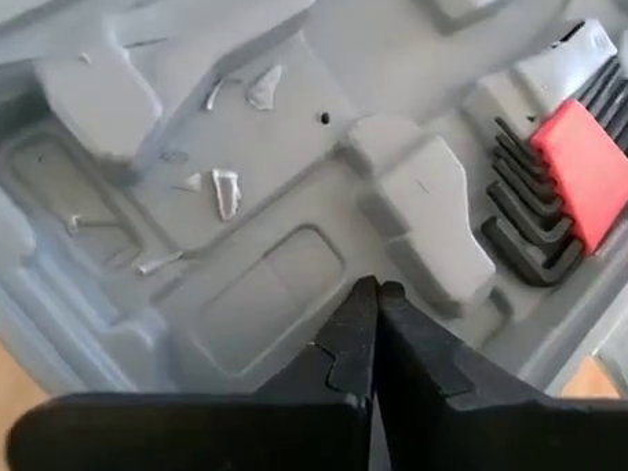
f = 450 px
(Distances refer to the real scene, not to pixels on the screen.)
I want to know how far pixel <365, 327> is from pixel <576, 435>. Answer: 51 millimeters.
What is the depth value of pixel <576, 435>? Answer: 34 millimeters.
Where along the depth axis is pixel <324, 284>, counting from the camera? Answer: 110 millimeters.
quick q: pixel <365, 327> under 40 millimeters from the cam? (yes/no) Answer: No.
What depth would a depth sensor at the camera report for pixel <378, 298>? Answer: 102 millimeters.
